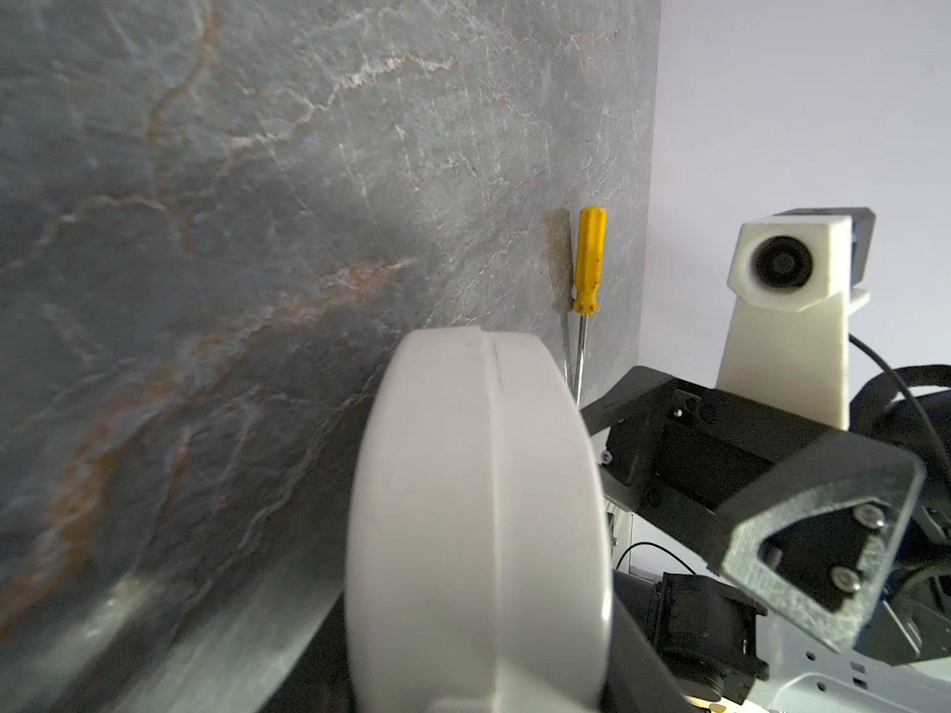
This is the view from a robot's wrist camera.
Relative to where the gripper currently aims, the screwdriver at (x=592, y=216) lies 3 inches to the right and 2 inches up.
